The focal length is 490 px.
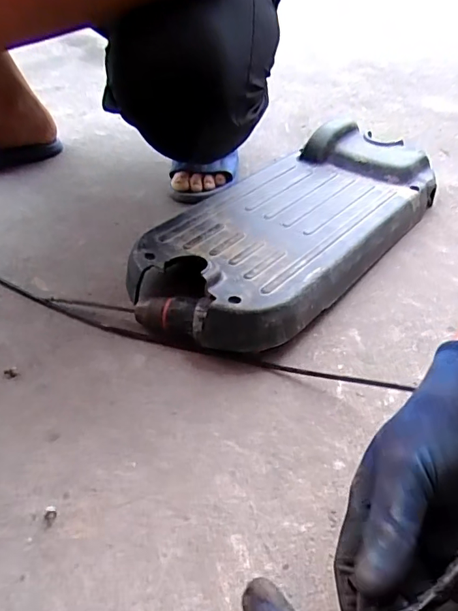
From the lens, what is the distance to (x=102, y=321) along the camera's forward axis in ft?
1.912

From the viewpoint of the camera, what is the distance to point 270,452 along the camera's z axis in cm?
47.3

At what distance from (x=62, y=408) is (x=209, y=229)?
0.933 feet

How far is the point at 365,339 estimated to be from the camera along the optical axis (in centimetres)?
58.3

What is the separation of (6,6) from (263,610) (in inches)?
17.92

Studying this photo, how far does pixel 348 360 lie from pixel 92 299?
0.314 metres

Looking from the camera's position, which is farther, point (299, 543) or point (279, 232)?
point (279, 232)

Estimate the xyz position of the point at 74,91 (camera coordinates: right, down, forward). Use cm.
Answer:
(-33.8, -46.6, 107.2)

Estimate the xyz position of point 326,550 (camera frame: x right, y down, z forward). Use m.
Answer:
(0.081, 0.204, 0.408)

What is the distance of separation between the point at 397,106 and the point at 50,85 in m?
0.766

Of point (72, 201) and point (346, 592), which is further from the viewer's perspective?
point (72, 201)

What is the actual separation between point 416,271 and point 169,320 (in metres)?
0.350

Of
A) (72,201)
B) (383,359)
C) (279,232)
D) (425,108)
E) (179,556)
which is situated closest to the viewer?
(179,556)

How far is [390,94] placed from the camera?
1099mm

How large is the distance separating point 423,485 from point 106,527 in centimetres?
27.5

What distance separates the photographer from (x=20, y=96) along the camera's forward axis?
763 millimetres

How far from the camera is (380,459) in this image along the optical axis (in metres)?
0.273

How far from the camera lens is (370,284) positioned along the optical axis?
64.1cm

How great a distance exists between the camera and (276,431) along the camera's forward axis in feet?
1.605

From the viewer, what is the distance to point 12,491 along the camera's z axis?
1.412ft

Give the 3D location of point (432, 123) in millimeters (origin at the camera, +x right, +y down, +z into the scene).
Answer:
(416, -371, 1002)

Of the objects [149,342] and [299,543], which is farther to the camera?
[149,342]

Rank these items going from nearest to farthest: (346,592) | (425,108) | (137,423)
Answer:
(346,592) → (137,423) → (425,108)
